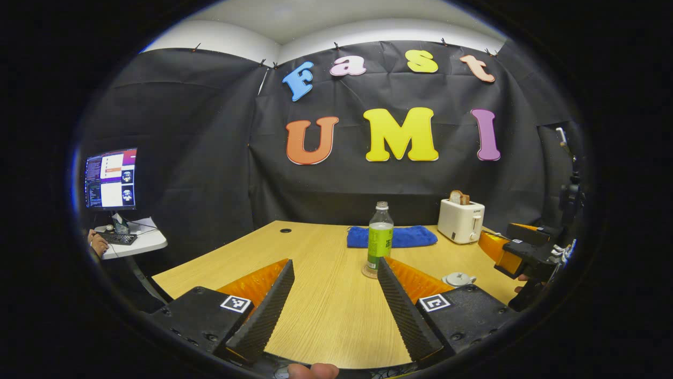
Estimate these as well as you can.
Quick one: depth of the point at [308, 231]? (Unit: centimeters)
Approx. 71.5 centimeters
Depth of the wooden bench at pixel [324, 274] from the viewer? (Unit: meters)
Approx. 0.383 meters
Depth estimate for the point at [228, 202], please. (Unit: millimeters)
Approx. 803 millimeters
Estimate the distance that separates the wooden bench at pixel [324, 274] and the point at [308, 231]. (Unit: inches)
Approx. 13.6 inches
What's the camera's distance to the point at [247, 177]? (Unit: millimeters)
Approx. 921 millimeters
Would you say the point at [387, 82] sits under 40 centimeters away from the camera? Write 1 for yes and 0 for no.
0
